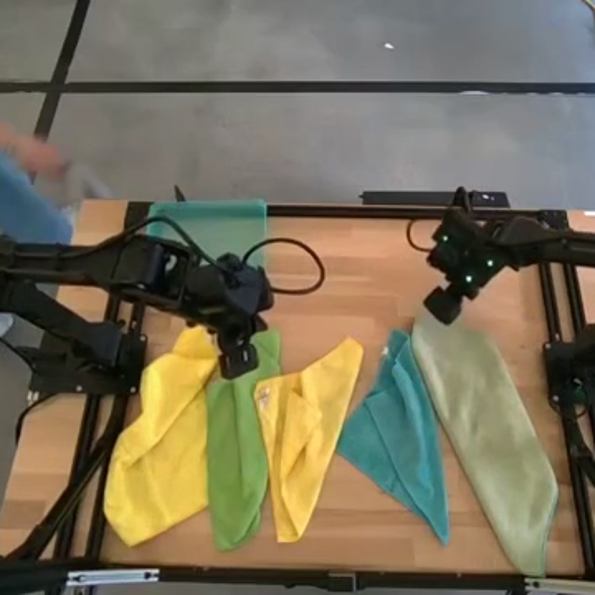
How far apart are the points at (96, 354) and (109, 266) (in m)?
0.36
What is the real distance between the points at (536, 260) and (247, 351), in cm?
45.7
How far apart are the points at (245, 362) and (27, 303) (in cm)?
33.2
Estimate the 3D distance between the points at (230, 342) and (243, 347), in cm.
2.8
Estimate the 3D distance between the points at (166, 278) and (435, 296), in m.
0.48
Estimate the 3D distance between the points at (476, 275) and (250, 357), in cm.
43.5
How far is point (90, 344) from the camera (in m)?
0.88
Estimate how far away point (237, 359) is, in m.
0.70
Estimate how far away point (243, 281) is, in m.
0.62
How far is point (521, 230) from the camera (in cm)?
81.1
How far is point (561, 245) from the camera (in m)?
0.76
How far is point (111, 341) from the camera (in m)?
0.92
